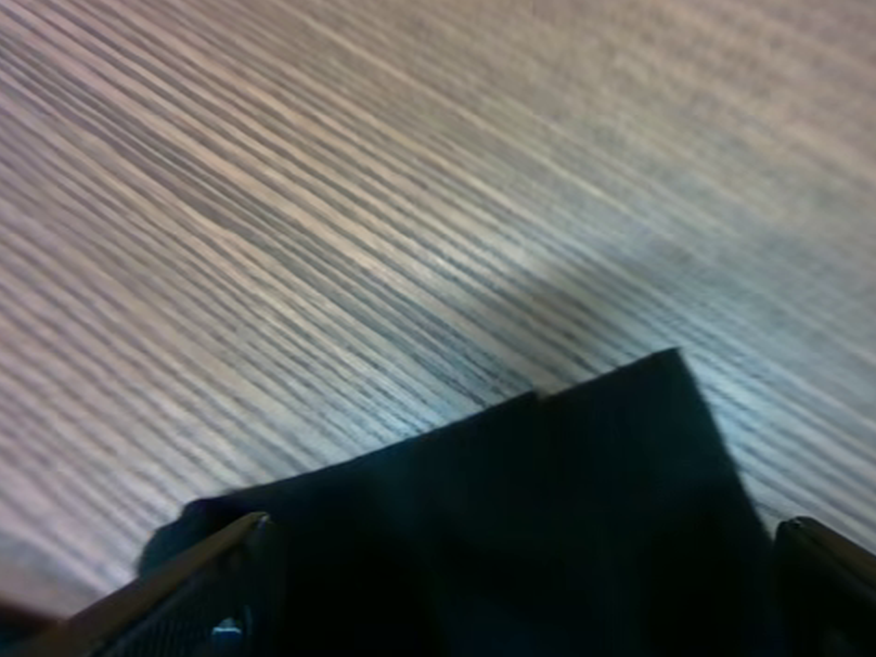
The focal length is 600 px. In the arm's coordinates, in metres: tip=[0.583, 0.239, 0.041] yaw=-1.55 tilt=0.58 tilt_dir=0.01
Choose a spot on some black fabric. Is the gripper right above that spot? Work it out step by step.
Black fabric: pixel (542, 535)
Where the gripper would land: (526, 511)
Offset right in the image: about 0.004 m
Offset up in the image: about -0.005 m
Image right, in the arm's axes = (cos(yaw), sin(yaw)) = (cos(-1.55), sin(-1.55)) = (0.021, -1.000)
Image up, in the arm's axes = (-sin(yaw), cos(yaw)) = (1.000, 0.021)
Move = offset right * image right + offset up * image up = 0.004 * (0.021, -1.000) + (-0.005) * (1.000, 0.021) = (-0.005, -0.004) m
Target = tip + move = (0.583, 0.239) + (-0.005, -0.004) = (0.578, 0.235) m
Distance to move = sqrt((-0.005)^2 + (-0.004)^2) = 0.006 m
Lined up (within 0.02 m)? 0.006 < 0.02, so yes
